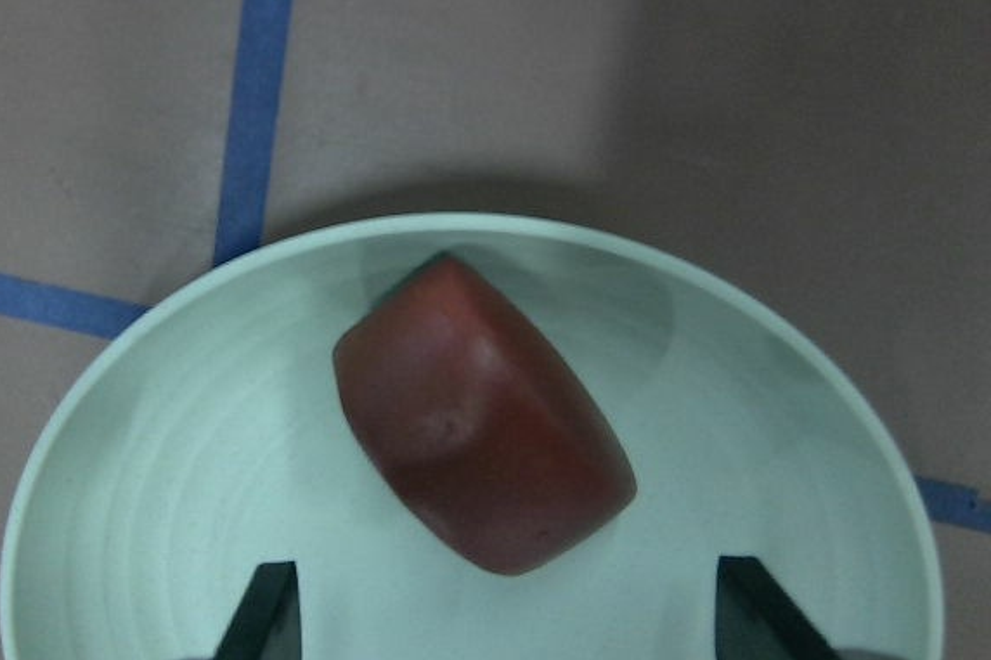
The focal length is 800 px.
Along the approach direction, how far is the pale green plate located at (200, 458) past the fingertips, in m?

about 0.027 meters

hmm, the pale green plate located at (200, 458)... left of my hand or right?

left

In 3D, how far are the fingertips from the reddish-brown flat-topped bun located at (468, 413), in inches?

about 1.7 inches

